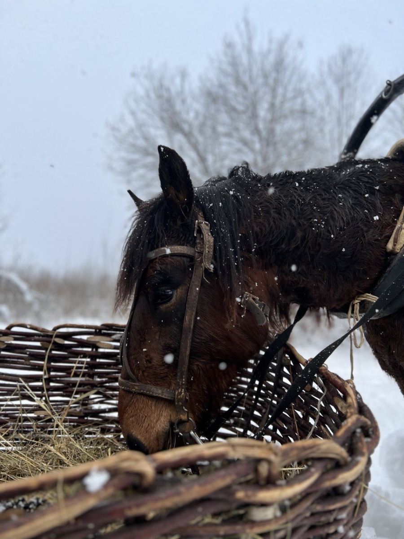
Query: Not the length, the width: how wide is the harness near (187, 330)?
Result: ~277 mm
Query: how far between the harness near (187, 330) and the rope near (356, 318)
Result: ~381 mm
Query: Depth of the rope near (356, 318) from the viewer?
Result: ~1138 mm
